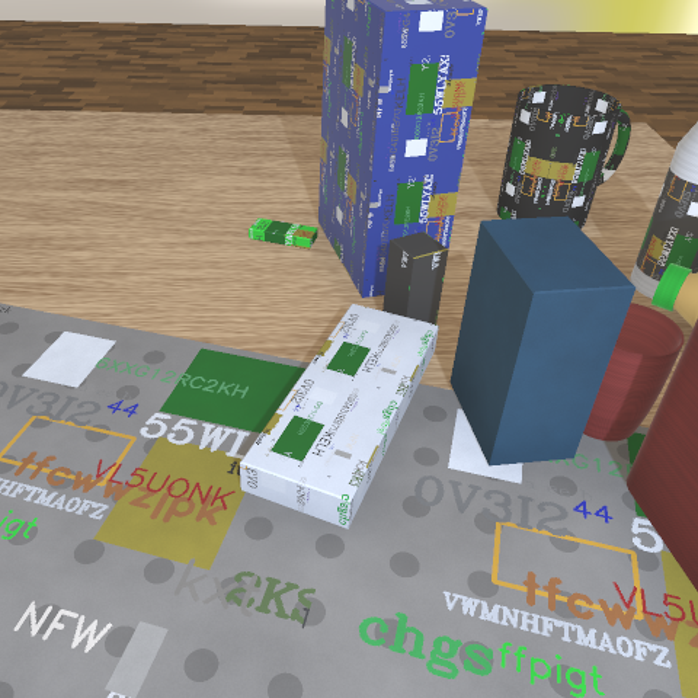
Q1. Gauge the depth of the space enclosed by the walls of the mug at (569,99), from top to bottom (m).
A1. 0.093 metres

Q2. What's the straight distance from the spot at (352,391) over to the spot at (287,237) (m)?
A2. 0.210 metres

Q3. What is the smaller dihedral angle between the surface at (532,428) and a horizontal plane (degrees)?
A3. 90°

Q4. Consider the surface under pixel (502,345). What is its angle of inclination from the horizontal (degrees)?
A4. 90°

